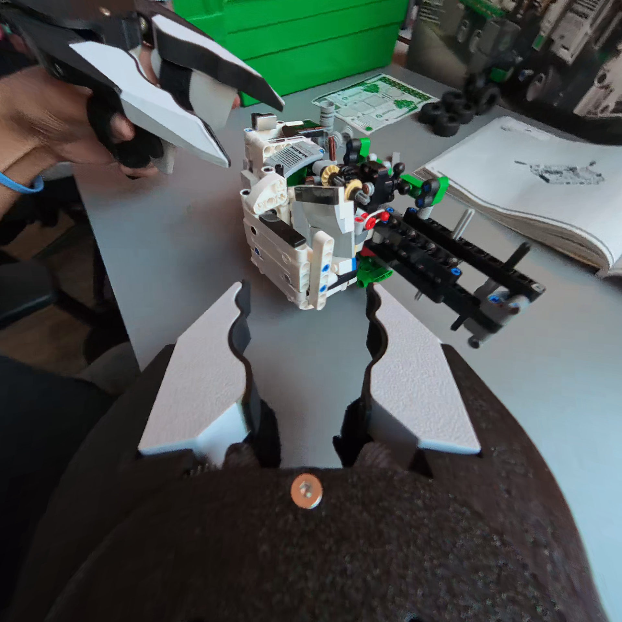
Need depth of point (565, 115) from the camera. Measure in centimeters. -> 31.6
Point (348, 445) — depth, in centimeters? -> 15.7
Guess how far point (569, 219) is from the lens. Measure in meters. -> 0.220
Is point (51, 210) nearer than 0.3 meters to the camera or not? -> No
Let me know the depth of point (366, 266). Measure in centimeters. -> 19.9
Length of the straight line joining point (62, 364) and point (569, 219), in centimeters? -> 137.6
